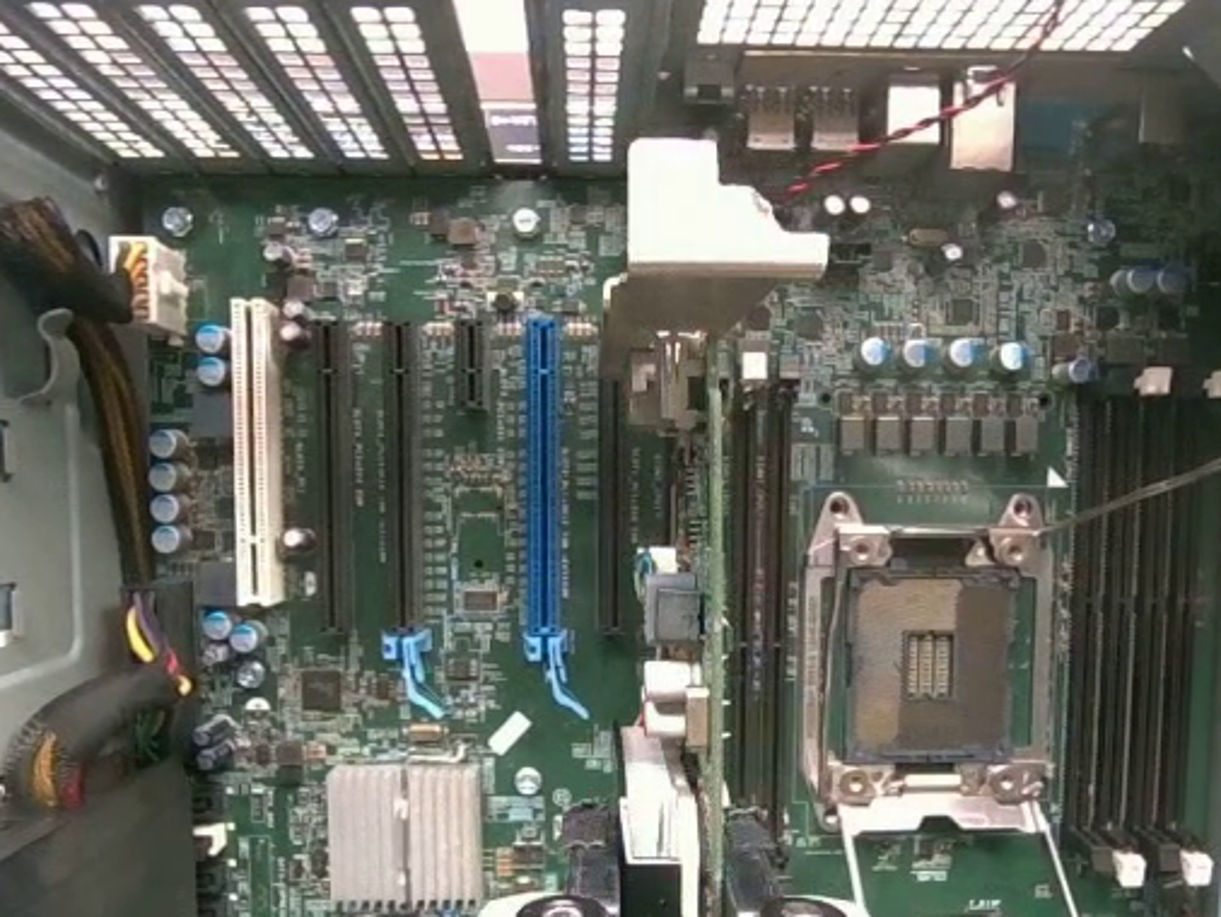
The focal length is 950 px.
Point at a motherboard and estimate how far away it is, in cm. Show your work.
Location: (435, 527)
Edge pixels: (195, 584), (1084, 542)
Size in the image = sqrt((1084 - 195)^2 + (584 - 542)^2) = 890 px
True size: about 26.5 cm
Distance from the camera = focal length * true size / size in the image = 950 * 26.5 / 890 = 28.3 cm
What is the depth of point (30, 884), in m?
0.19
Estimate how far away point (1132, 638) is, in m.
0.29
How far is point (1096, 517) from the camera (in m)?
0.28
